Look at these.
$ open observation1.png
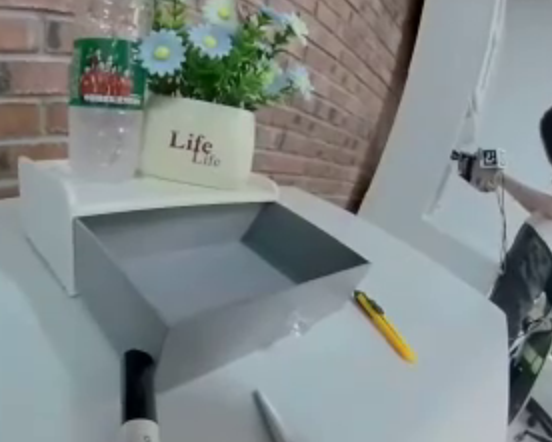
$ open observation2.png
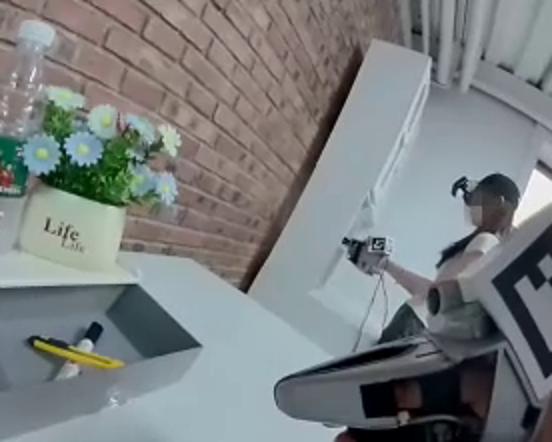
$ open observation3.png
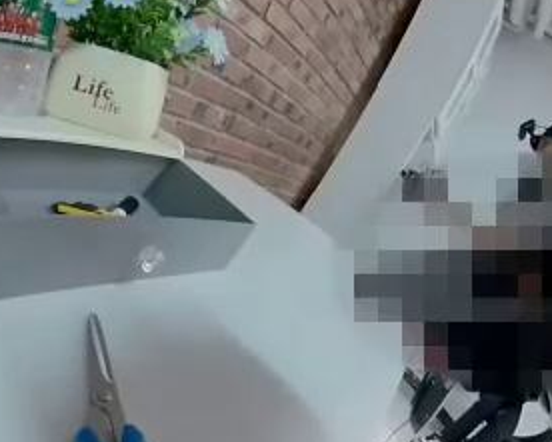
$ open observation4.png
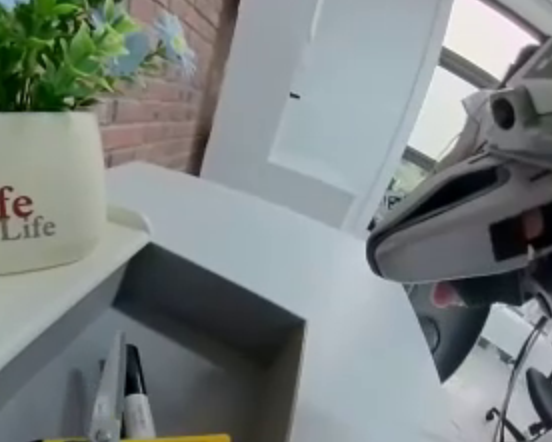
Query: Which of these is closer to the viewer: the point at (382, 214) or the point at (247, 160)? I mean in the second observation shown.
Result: The point at (247, 160) is in front.
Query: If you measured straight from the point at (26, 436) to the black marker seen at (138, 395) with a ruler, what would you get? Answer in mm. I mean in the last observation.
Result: It's about 66 mm.
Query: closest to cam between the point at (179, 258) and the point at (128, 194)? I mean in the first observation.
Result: That's the point at (128, 194).
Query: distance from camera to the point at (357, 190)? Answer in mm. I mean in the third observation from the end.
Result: The depth is 1368 mm.
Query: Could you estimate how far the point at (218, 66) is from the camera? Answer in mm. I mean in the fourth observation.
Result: Roughly 1288 mm from the viewpoint.
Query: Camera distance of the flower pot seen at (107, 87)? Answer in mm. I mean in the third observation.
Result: I'd say 261 mm.
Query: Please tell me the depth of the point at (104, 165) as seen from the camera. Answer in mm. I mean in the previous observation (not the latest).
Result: It's 278 mm away.
